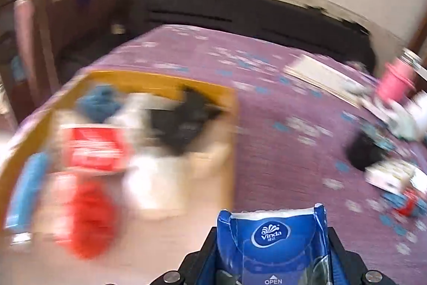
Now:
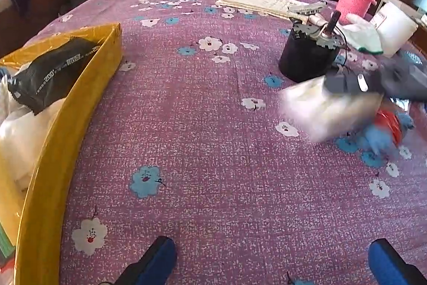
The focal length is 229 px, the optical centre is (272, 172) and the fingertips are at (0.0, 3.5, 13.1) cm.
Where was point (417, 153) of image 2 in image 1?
out of view
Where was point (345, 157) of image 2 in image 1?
[384, 227]
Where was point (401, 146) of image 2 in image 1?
[419, 221]
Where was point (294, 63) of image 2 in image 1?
[358, 155]
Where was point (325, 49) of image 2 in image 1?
[381, 148]
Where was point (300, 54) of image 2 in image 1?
[364, 150]
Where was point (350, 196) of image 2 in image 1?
[386, 252]
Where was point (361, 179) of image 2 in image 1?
[393, 242]
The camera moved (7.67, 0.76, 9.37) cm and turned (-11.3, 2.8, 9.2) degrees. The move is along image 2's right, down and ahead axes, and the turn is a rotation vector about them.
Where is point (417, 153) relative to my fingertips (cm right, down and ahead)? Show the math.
In image 1: out of view, so can't triangulate
Depth by eye ~ 22.3 cm
Right of the camera ~ 16.5 cm
Down from the camera ~ -2.2 cm
From the fingertips = (right, down, depth) - fingertips = (16.5, -2.2, 22.3) - (0.0, 3.5, 13.1) = (16.5, -5.7, 9.2) cm
Between the fingers? no
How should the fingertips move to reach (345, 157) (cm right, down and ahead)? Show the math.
In image 1: (384, 227)
Lens distortion: too large to triangulate
Depth by eye ~ 18.5 cm
Right of the camera ~ 6.1 cm
Down from the camera ~ -1.3 cm
From the fingertips = (right, down, depth) - fingertips = (6.1, -1.3, 18.5) - (0.0, 3.5, 13.1) = (6.1, -4.8, 5.4) cm
Between the fingers? no
